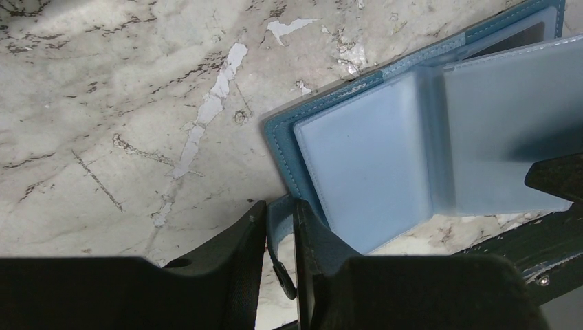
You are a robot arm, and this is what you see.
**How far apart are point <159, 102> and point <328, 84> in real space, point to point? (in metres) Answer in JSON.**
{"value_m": 0.071}

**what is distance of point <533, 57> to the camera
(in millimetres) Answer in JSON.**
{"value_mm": 118}

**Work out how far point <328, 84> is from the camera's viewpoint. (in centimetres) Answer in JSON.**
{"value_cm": 13.2}

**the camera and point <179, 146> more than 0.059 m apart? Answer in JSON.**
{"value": true}

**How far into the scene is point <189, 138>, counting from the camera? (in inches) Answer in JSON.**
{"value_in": 5.0}

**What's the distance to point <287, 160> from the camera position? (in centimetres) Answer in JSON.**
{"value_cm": 13.9}

